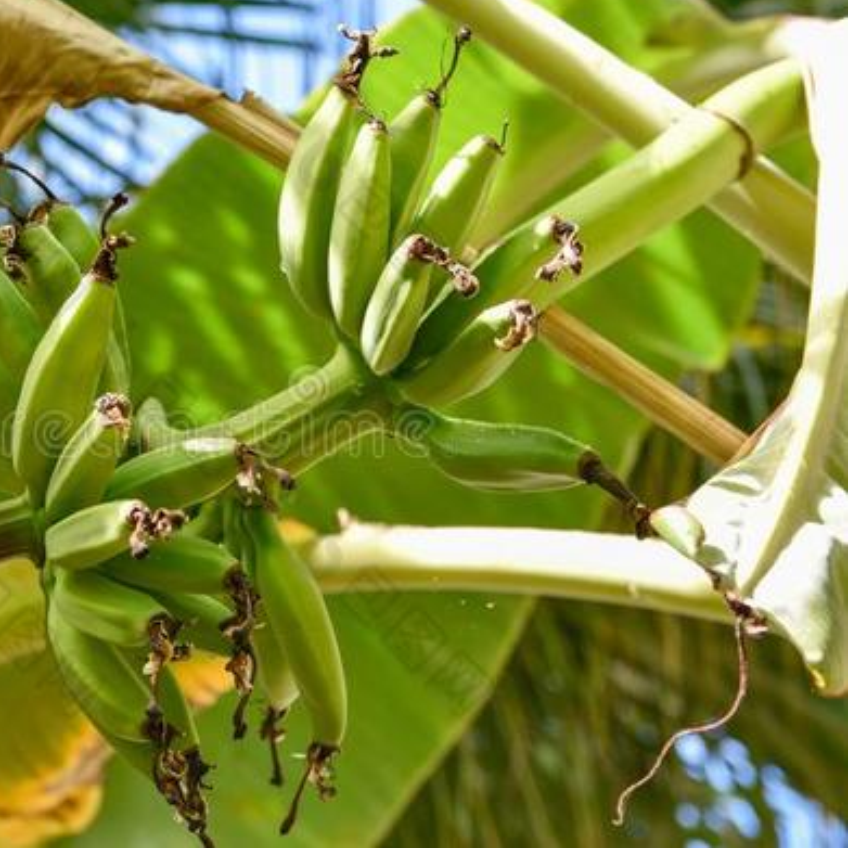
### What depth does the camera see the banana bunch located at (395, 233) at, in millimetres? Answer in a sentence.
It's roughly 1148 millimetres from the lens.

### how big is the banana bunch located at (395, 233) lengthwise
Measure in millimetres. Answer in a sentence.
It's about 175 millimetres long.

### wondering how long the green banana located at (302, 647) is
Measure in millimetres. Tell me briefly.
Maybe 123 millimetres.

